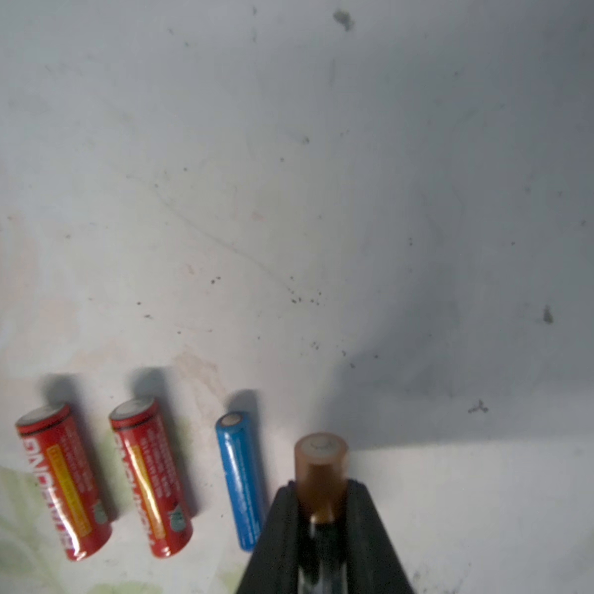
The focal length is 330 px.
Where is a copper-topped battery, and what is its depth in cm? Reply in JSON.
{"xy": [321, 450], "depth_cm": 8.9}
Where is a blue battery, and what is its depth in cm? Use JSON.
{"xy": [235, 429], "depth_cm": 10.1}
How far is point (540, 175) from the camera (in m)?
0.09
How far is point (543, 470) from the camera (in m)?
0.11
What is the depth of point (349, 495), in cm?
8.6
